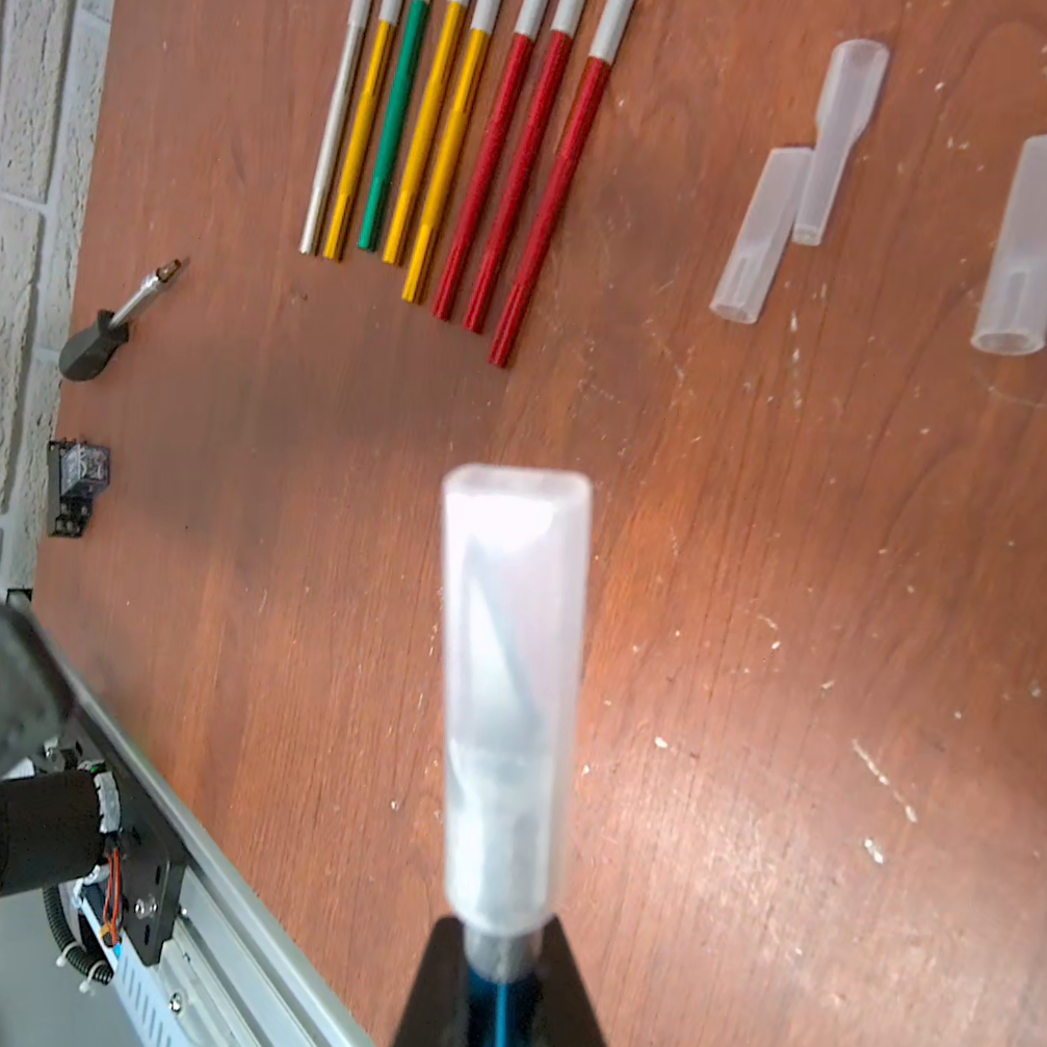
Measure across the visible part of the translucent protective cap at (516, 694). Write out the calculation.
True span ~ 4.6 cm
Edges: (516, 469), (516, 936)
Apparent span = 936 - 469 = 467 px
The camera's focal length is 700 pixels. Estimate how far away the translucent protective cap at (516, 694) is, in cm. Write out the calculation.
Depth = focal length * true span / apparent span = 700 * 4.6 / 467 = 6.9 cm
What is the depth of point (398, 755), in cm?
27.3
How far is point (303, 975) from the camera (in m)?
0.31
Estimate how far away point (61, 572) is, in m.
0.56
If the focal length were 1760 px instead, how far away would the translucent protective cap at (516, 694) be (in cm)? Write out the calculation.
Depth = focal length * true span / apparent span = 1760 * 4.6 / 467 = 17.3 cm
